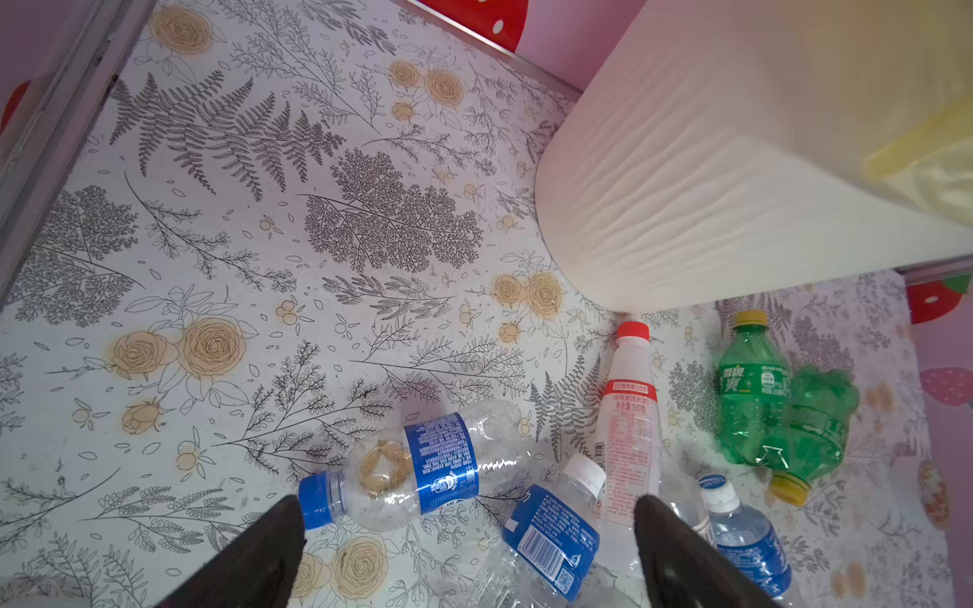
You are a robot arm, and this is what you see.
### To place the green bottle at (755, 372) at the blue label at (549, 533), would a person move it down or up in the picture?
down

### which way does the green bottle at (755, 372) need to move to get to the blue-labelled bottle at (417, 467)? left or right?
left

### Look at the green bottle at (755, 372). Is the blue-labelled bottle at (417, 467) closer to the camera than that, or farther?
closer

